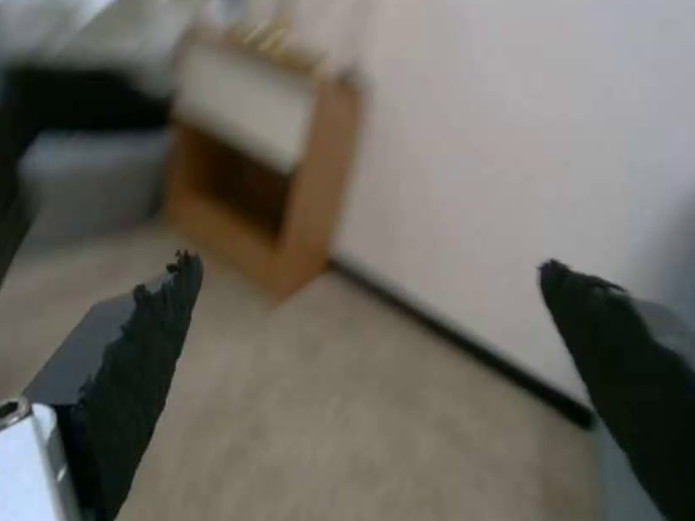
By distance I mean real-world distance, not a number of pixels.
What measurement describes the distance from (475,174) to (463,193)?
4.9 centimetres

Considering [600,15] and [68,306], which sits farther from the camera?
[600,15]

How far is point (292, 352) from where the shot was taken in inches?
36.81

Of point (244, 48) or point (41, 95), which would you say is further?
point (244, 48)

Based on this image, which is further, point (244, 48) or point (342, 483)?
point (244, 48)

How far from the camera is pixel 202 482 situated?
1.985ft

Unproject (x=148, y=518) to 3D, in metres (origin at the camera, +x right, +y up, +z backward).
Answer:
(-0.264, -0.257, -0.536)

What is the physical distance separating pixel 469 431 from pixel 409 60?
2.477 feet

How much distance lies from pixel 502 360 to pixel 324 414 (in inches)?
23.65

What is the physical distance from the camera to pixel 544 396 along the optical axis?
3.752 feet

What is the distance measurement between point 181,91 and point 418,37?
642 millimetres

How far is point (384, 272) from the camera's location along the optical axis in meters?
1.270

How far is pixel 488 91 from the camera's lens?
1.102 meters

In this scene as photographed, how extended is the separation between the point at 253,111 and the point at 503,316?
2.554ft

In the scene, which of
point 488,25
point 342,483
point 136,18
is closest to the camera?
point 342,483

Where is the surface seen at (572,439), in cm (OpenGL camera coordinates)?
(57.3, -34.3, -105.6)

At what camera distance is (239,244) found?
1.090 meters

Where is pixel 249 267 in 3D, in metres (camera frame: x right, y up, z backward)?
(-0.257, -0.014, -1.083)

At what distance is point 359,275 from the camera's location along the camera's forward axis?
131.4 centimetres

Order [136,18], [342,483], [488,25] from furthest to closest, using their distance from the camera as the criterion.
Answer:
[488,25], [136,18], [342,483]

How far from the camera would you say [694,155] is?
952mm

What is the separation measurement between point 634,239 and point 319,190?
30.83 inches

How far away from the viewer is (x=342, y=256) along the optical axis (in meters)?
1.320
